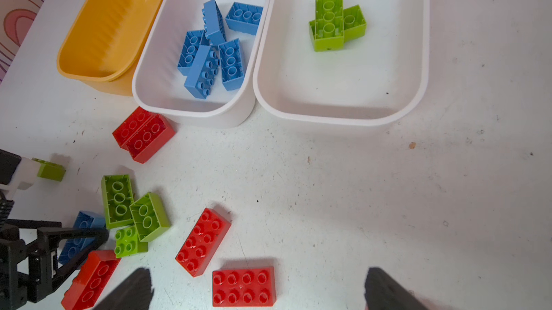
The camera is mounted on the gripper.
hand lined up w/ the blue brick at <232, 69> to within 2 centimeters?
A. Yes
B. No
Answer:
B
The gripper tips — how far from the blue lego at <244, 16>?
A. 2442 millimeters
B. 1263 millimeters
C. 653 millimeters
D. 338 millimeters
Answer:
D
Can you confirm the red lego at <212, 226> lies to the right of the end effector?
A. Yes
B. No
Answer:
B
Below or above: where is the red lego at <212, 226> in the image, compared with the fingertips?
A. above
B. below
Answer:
A
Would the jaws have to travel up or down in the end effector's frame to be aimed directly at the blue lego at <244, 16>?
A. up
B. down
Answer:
A
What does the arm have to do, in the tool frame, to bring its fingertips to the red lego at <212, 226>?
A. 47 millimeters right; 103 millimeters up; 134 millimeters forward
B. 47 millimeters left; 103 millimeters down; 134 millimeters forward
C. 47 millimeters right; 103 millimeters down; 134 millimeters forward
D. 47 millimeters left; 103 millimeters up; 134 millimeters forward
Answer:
B
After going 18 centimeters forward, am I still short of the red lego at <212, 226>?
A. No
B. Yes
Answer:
A
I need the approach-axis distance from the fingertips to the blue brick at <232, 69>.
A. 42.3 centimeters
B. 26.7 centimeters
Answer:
B
